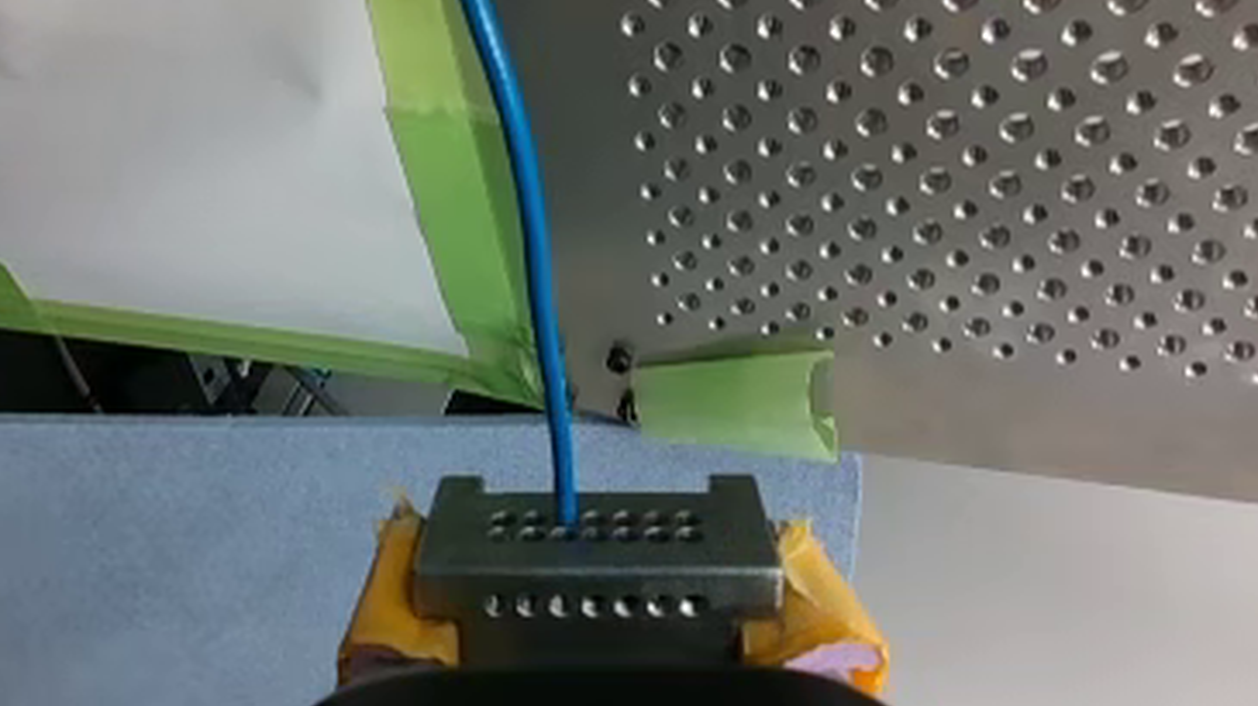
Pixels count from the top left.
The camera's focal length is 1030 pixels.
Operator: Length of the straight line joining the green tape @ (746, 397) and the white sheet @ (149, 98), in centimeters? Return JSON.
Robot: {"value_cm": 25.6}
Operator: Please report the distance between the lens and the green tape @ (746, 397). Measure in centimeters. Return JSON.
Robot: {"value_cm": 40.4}
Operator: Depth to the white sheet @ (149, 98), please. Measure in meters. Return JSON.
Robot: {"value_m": 0.397}
